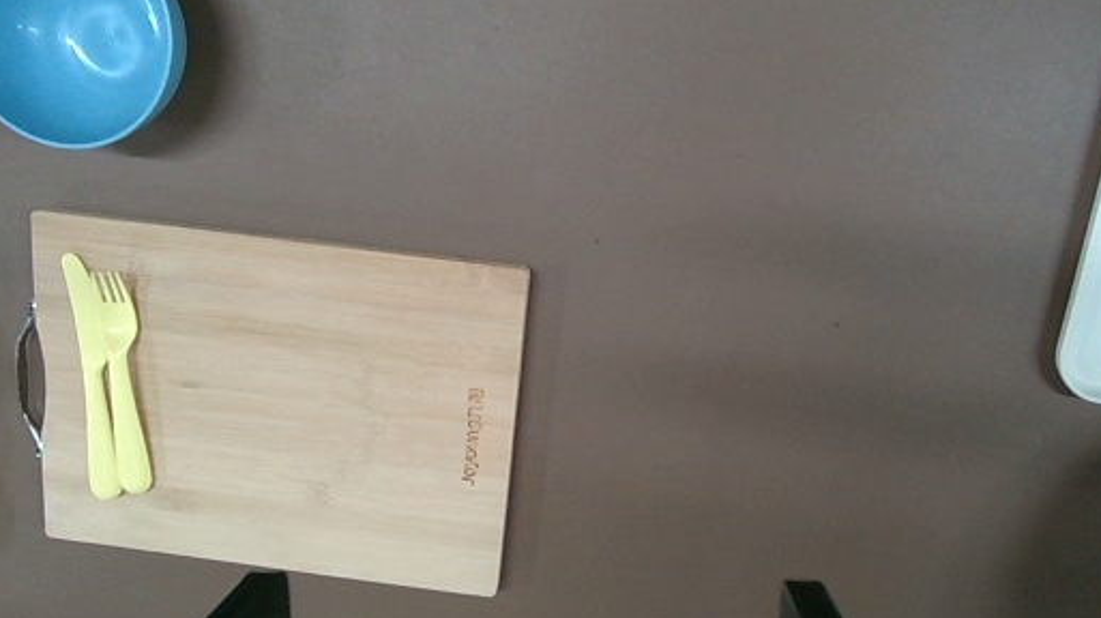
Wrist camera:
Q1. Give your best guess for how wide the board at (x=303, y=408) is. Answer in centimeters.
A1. 32.5 centimeters or so.

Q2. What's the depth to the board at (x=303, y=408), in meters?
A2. Its depth is about 0.563 meters.

